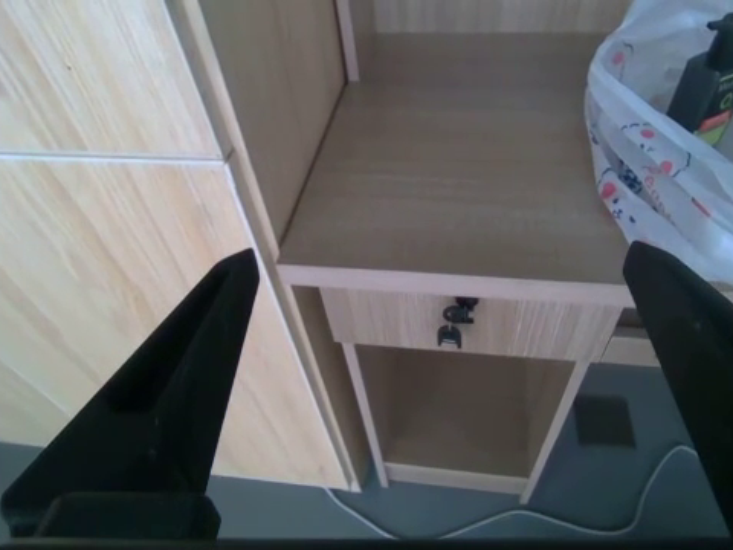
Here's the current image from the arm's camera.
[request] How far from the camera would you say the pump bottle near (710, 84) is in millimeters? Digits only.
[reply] 416
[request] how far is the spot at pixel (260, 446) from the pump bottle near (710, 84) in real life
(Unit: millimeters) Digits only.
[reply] 736
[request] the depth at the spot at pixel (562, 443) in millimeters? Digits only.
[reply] 983
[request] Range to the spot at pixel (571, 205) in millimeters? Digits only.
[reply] 462
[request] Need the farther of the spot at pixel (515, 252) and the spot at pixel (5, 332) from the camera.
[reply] spot at pixel (5, 332)
